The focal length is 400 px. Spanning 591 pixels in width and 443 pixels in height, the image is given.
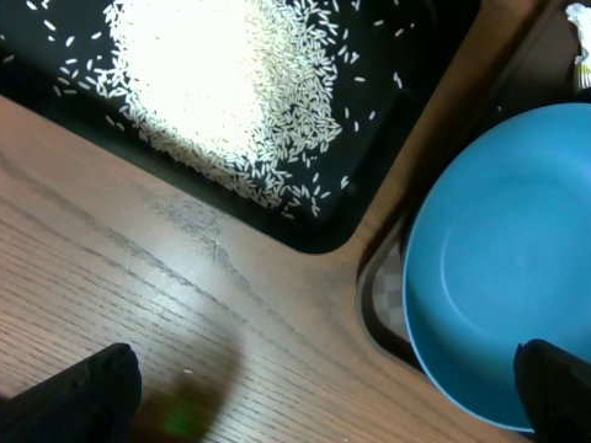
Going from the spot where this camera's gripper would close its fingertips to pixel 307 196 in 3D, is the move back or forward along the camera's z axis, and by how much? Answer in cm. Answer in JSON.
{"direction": "forward", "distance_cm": 16.3}

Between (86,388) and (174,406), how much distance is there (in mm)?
223

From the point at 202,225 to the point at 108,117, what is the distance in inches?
3.32

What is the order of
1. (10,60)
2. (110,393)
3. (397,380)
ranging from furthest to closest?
(397,380) > (10,60) > (110,393)

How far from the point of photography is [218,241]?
262 millimetres

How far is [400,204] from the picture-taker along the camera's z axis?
26.4cm

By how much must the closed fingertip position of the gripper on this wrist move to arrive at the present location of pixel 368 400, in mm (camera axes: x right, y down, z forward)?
(47, 95, 189)

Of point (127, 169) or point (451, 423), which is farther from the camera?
point (451, 423)

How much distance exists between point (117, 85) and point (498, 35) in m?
0.241

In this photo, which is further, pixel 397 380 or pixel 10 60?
pixel 397 380

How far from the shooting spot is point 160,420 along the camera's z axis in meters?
0.278

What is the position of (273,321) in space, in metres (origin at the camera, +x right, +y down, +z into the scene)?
(-0.014, 0.068, 0.272)

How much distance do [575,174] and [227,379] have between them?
0.278m

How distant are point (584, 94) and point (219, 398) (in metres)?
0.323

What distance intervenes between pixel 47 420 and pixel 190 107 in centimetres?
20.7

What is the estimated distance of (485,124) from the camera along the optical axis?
0.258m

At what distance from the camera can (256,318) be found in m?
0.271

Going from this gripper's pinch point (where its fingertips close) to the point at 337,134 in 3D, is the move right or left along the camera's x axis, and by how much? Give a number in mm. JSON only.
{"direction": "right", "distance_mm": 21}

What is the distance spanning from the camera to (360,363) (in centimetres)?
27.9

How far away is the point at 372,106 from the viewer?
0.829 ft

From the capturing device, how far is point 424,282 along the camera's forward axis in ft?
0.857

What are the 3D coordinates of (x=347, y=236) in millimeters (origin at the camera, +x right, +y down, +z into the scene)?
(32, 9, 241)

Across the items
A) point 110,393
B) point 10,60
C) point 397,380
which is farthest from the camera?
point 397,380

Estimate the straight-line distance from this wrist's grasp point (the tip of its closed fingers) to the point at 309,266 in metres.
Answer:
0.172

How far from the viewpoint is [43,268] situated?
26.0cm

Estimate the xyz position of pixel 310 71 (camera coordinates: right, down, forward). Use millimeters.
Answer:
(10, -93, 248)

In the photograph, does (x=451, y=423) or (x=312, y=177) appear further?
(x=451, y=423)
